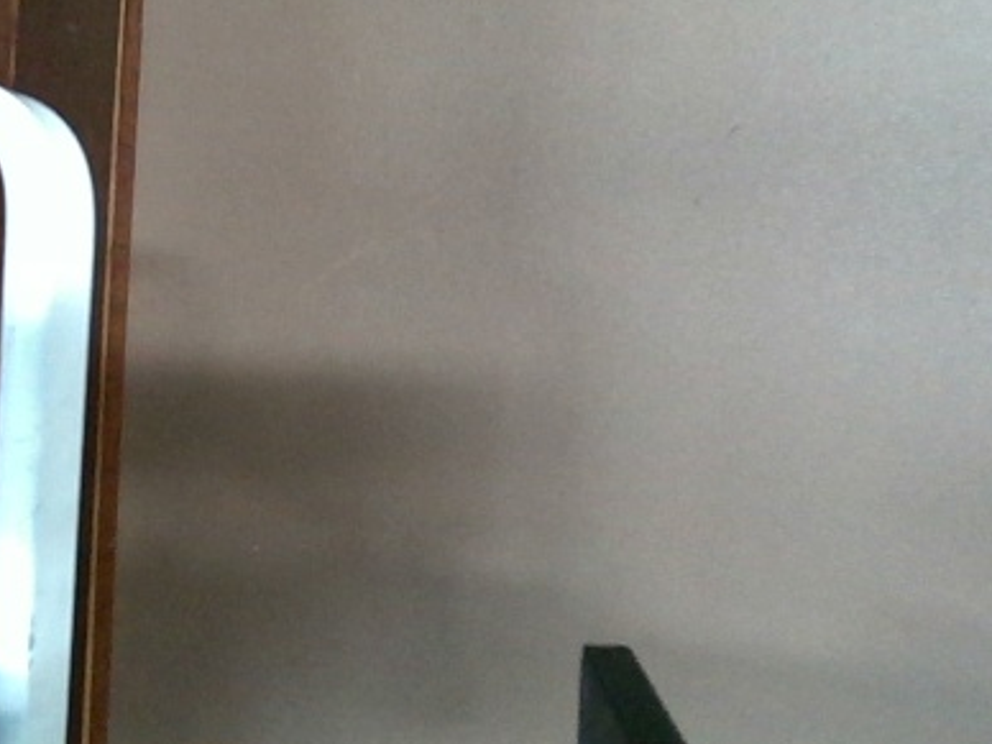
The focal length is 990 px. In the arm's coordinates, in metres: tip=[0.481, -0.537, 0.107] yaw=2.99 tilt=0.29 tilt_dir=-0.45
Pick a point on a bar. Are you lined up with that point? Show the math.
Bar: pixel (37, 466)
Where the gripper would land: (432, 541)
Offset right in the picture ≈ -0.020 m
Offset up in the picture ≈ 0.044 m
Picture right, in the arm's axes = (cos(yaw), sin(yaw)) = (cos(2.99), sin(2.99)) = (-0.989, 0.151)
Picture up, in the arm's axes = (-sin(yaw), cos(yaw)) = (-0.151, -0.989)
Move = offset right * picture right + offset up * picture up = -0.020 * (-0.989, 0.151) + 0.044 * (-0.151, -0.989) = (0.013, -0.047) m
New position = tip + move = (0.481, -0.537) + (0.013, -0.047) = (0.494, -0.584) m
Length of the move = sqrt(0.013^2 + (-0.047)^2) = 0.049 m
Lined up (within 0.02 m)? 0.049 >= 0.02, so no
